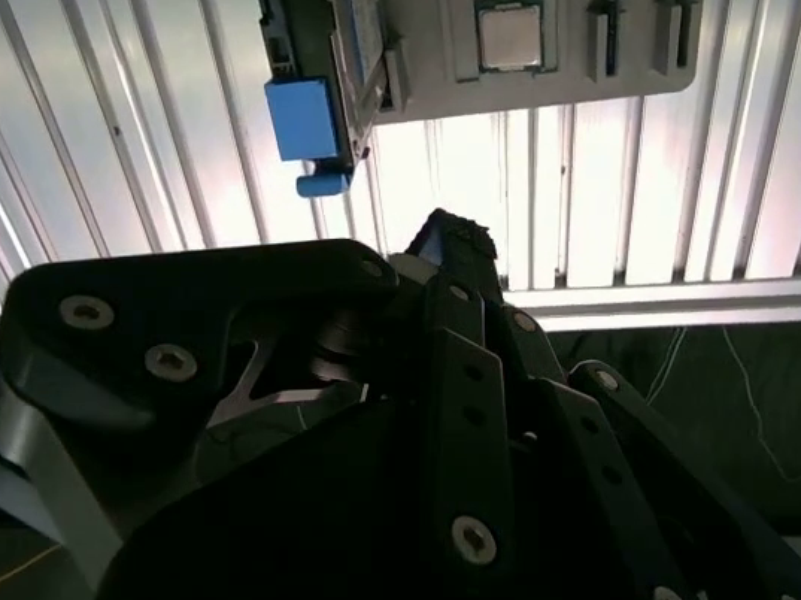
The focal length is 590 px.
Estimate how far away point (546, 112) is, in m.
0.35
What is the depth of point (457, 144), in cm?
36.4
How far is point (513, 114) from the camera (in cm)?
35.2
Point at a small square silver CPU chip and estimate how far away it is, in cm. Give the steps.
Position in the image: (510, 29)
Endpoints: (510, 5), (510, 70)
Size in pixels = 70 − 5 = 65 px
True size ≈ 3.3 cm
Distance = focal length × true size / size in pixels = 590 × 3.3 / 65 = 30.0 cm
